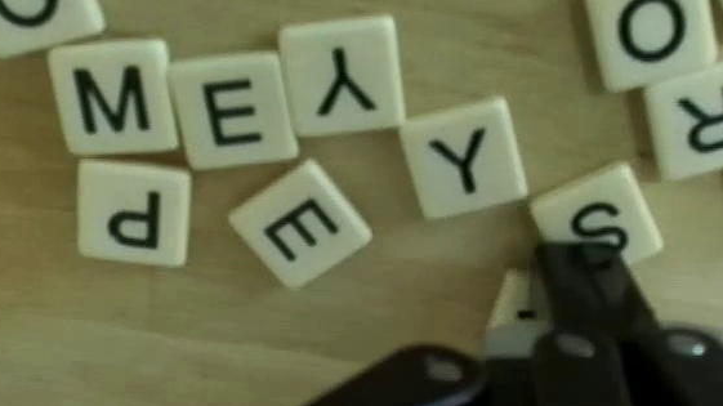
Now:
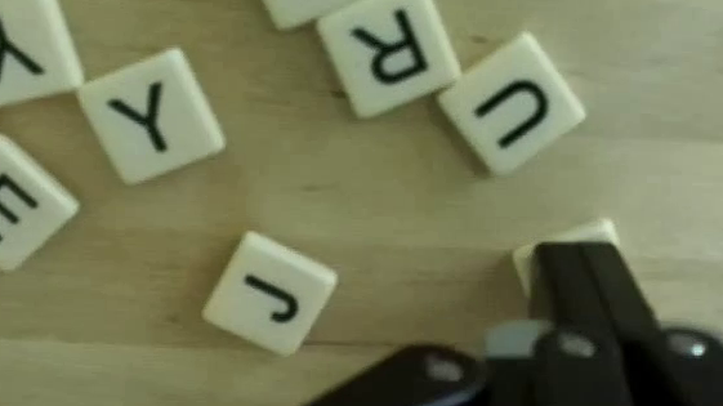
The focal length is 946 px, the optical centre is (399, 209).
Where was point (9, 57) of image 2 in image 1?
[345, 90]
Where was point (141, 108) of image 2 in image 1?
[459, 152]
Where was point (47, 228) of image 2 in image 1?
[340, 253]
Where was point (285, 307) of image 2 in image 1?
hidden
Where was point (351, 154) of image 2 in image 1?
[638, 210]
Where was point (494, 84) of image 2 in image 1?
out of view
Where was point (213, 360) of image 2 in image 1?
hidden
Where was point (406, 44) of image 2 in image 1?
out of view
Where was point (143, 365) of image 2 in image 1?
hidden
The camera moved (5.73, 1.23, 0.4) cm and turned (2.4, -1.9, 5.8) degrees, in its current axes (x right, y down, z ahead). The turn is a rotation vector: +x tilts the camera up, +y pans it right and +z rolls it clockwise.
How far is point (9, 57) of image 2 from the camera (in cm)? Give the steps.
In image 1: (345, 90)
Lens distortion: small
With the camera's turn undone = (345, 90) rotated by (-2.4, 1.9, -5.8) degrees = (367, 135)
Parallax in x = 367 - 9 = 358 px
Pixels from centre = 367 - 399 = -32 px
Depth = (focal length * move right - pixels from centre * move ahead) / parallax = (946 * 5.73 - (-32) * 0.4) / 358 = (5420.58 - (-12.8)) / 358 = 5433.38 / 358 = 15.2 cm
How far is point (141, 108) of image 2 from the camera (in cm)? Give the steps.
In image 1: (459, 152)
Lens distortion: small
With the camera's turn undone = (459, 152) rotated by (-2.4, 1.9, -5.8) degrees = (486, 184)
Parallax in x = 486 - 141 = 345 px
Pixels from centre = 486 - 399 = 87 px
Depth = (focal length * move right - pixels from centre * move ahead) / parallax = (946 * 5.73 - 87 * 0.4) / 345 = (5420.58 - 34.8) / 345 = 5385.78 / 345 = 15.6 cm
